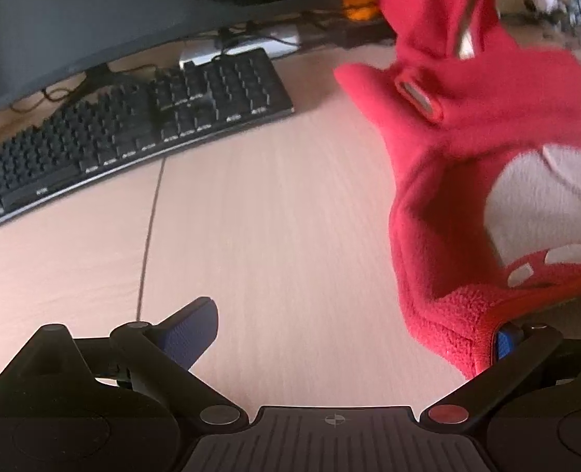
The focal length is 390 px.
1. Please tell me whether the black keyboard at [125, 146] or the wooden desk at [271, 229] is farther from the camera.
black keyboard
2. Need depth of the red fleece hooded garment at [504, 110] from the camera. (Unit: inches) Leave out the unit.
11.5
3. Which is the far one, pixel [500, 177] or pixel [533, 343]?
pixel [500, 177]
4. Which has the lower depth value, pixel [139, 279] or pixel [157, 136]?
pixel [139, 279]
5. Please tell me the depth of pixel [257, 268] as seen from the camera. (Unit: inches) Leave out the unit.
10.1
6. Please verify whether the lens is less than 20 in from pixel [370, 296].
yes
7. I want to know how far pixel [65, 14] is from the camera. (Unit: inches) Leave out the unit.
12.6
